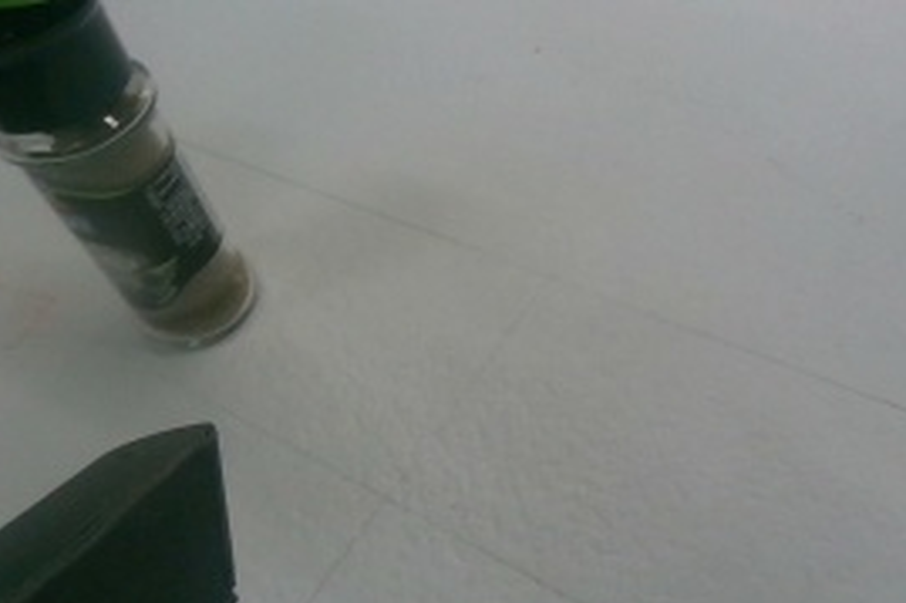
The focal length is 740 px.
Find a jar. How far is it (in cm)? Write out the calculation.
Pixel: (119, 193)
Edges: (37, 190), (157, 97)
Size in pixels = √((157 - 37)² + (190 - 97)²) = 152 px
Actual size ≈ 3.8 cm
Depth = focal length · actual size / size in pixels = 740 · 3.8 / 152 = 18.5 cm
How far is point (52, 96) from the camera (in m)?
0.165
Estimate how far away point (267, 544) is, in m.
0.198
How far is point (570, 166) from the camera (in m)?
0.275
